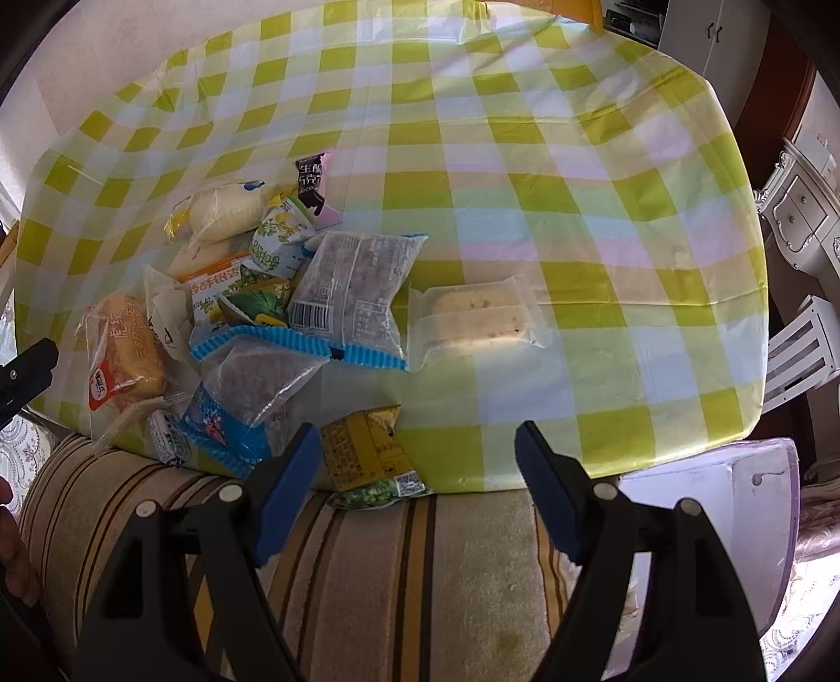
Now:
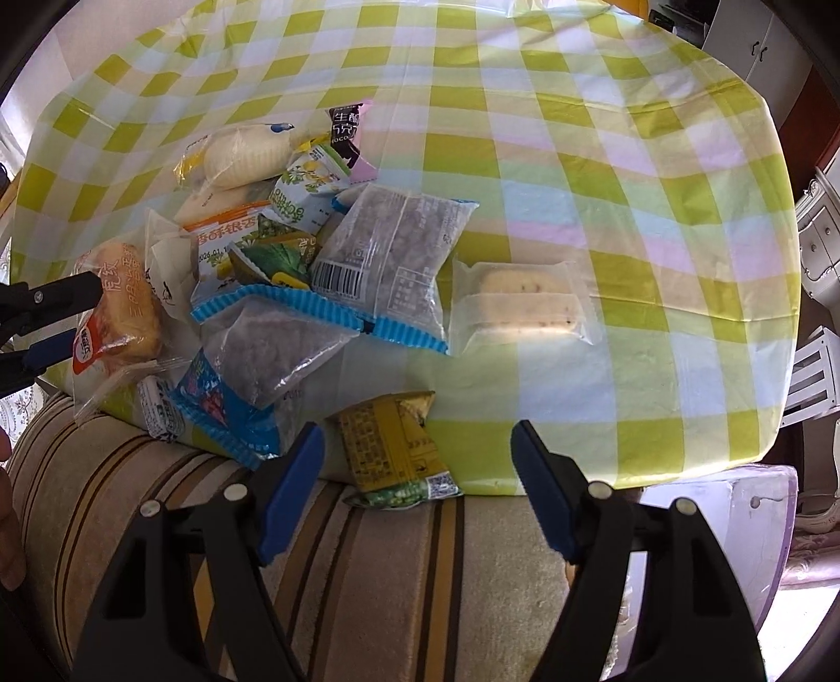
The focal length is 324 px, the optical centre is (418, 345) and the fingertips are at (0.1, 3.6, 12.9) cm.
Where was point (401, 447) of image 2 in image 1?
[371, 452]
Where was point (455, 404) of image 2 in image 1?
[420, 413]
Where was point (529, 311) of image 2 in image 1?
[479, 325]
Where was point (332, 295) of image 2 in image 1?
[306, 330]
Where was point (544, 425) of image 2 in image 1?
[505, 425]
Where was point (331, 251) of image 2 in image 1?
[302, 292]
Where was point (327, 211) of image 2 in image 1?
[299, 256]
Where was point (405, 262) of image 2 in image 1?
[363, 295]
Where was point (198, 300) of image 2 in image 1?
[195, 342]
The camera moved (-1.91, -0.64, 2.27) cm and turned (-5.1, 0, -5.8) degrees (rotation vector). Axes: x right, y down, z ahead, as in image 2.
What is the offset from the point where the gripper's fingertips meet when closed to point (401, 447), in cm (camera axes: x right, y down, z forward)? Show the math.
In image 1: (371, 452)
Lens distortion: small
Without the rotation = (371, 452) rotated by (5.1, 0, 5.8) degrees = (363, 416)
Shift in x = 363 - 401 = -38 px
Pixels from centre = 363 - 418 = -55 px
Depth = (focal length · move right - pixels from centre · move ahead) / shift = (324 · (-1.91) - (-55) · 2.27) / (-38) = (-618.84 - (-124.85)) / (-38) = -493.99 / (-38) = 13.0 cm
Right of the camera ≈ -0.7 cm
Down from the camera ≈ 4.3 cm
From the fingertips = (right, down, depth) - fingertips = (-0.7, 4.3, 13.0) - (0.1, 3.6, 12.9) = (-0.8, 0.7, 0.1) cm
Is that point where the fingertips would close? yes
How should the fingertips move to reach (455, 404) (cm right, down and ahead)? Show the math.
In image 1: (420, 413)
Lens distortion: small
Without the rotation = (420, 413) rotated by (5.1, 0, 5.8) degrees = (415, 383)
Shift in x = 415 - 455 = -40 px
Pixels from centre = 415 - 418 = -3 px
Depth = (focal length · move right - pixels from centre · move ahead) / shift = (324 · (-1.91) - (-3) · 2.27) / (-40) = (-618.84 - (-6.81)) / (-40) = -612.03 / (-40) = 15.3 cm
Right of the camera = (x - centre x) · depth / focal length = (455 - 418) · 15.3 / 324 = 1.7 cm
Down from the camera = (y - centre y) · depth / focal length = (404 - 345) · 15.3 / 324 = 2.8 cm
From the fingertips = (right, down, depth) - fingertips = (1.7, 2.8, 15.3) - (0.1, 3.6, 12.9) = (1.6, -0.8, 2.4) cm
Is that point where the fingertips would close? no
